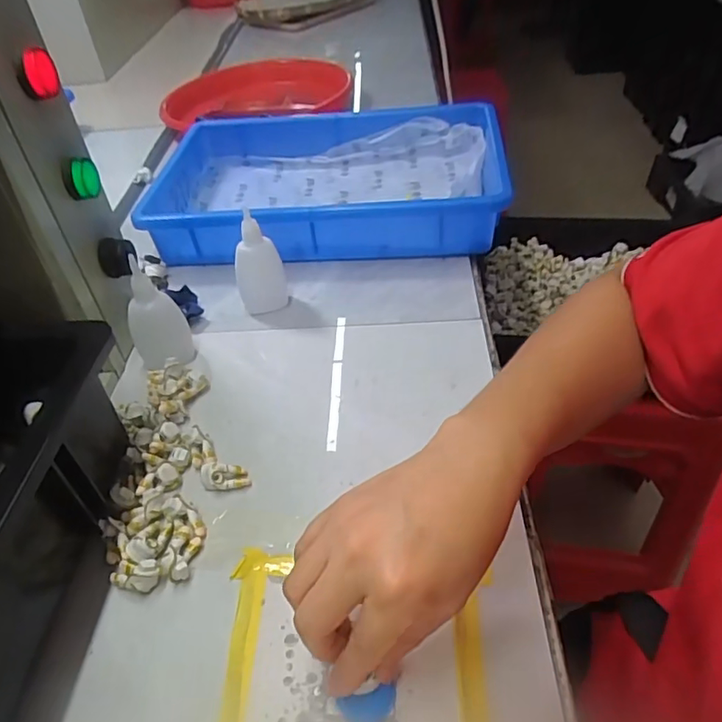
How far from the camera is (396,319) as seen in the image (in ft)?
1.630

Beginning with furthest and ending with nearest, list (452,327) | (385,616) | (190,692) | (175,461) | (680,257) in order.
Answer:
(452,327) > (175,461) > (680,257) > (190,692) > (385,616)

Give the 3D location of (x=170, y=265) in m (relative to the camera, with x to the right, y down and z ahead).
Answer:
(-0.203, -0.098, 0.580)

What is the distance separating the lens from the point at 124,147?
2.853ft

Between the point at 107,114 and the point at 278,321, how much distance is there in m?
0.741

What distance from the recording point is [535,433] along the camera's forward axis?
266 millimetres

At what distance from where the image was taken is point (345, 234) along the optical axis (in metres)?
0.542

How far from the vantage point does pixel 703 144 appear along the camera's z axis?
2.229 metres

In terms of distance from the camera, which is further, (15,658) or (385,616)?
(15,658)

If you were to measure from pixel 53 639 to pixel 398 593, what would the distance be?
224mm

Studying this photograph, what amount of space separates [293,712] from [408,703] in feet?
0.190

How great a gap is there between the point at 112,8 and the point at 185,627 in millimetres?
1402

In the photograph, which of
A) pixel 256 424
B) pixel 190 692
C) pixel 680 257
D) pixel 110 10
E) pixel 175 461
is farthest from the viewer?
pixel 110 10

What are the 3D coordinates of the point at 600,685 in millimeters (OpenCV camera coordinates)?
(147, 200, 321)

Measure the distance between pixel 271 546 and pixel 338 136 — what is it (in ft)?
1.780

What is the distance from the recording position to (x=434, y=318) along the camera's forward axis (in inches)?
19.54

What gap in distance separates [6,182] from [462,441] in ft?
1.049

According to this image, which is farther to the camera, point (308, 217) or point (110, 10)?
point (110, 10)

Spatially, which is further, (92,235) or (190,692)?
(92,235)

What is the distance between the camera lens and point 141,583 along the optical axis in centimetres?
30.1

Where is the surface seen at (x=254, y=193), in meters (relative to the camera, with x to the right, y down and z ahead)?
(-0.133, -0.200, 0.689)

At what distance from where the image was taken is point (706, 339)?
29.1cm

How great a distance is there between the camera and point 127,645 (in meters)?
0.286
